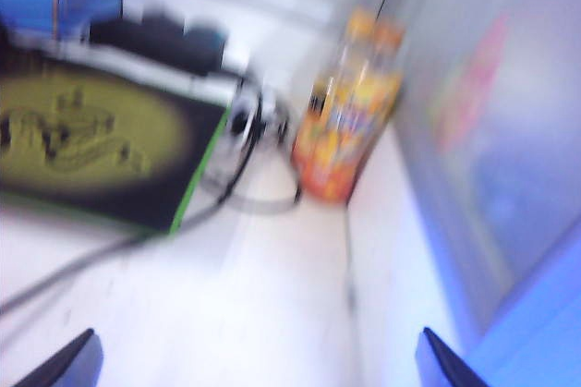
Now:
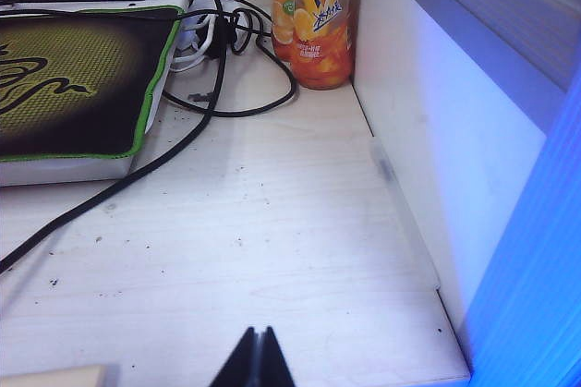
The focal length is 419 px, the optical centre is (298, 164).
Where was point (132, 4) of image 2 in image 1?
[192, 86]
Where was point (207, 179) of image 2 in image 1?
[209, 261]
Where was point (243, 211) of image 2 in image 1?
[231, 300]
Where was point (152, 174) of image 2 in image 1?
[167, 243]
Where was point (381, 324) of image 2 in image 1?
out of view
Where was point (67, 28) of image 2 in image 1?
[136, 96]
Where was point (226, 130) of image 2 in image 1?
[234, 214]
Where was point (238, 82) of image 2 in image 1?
[255, 174]
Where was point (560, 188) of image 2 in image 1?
out of view
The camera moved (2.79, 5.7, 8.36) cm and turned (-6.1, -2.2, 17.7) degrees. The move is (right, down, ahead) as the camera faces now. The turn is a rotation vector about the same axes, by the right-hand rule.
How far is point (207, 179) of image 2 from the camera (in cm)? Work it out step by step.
Same point in image 1: (209, 261)
Lens distortion: small
With the camera's turn undone = (209, 261) rotated by (6.1, 2.2, -17.7) degrees = (253, 234)
Disparity in y = 234 - 179 = 55 px
Pixels from centre = 234 - 164 = 70 px
Depth = (focal length * move down - pixels from centre * move ahead) / disparity = (419 * 5.7 - 70 * 8.36) / 55 = (2388.3 - 585.2) / 55 = 1803.1 / 55 = 32.8 cm
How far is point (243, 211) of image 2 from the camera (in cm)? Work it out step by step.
Same point in image 1: (231, 300)
Lens distortion: small
With the camera's turn undone = (231, 300) rotated by (6.1, 2.2, -17.7) degrees = (285, 263)
Disparity in y = 263 - 211 = 52 px
Pixels from centre = 263 - 164 = 99 px
Depth = (focal length * move down - pixels from centre * move ahead) / disparity = (419 * 5.7 - 99 * 8.36) / 52 = (2388.3 - 827.64) / 52 = 1560.66 / 52 = 30.0 cm
